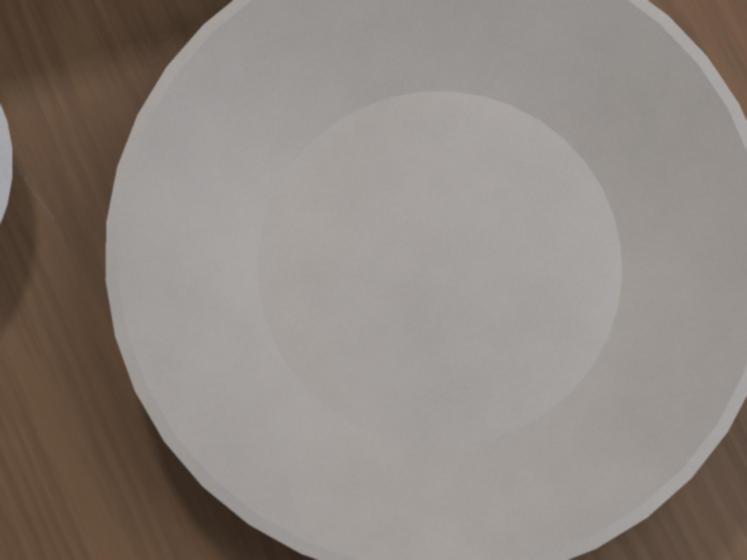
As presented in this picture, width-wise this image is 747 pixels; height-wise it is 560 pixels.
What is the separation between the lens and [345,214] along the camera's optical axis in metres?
0.532

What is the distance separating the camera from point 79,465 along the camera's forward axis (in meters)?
0.522

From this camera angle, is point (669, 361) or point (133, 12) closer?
point (669, 361)

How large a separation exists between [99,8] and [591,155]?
0.439 feet

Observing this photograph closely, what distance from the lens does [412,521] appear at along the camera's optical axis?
502 millimetres

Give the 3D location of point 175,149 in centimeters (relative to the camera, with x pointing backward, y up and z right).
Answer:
(-52.1, 3.2, -4.9)

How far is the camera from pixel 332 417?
52.0 centimetres

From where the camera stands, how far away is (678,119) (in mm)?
523

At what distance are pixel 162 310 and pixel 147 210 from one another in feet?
0.082

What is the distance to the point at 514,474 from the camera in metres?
0.511

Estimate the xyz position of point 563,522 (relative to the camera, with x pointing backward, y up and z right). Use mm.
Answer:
(-498, -57, 45)

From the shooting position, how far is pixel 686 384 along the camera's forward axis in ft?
1.667

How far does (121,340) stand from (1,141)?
60 millimetres

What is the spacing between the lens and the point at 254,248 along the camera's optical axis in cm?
53.0

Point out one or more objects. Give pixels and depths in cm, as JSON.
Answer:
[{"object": "plate", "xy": [436, 271], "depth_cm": 52.8}]

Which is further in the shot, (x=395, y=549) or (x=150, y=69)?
(x=150, y=69)

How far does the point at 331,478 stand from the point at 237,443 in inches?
0.96
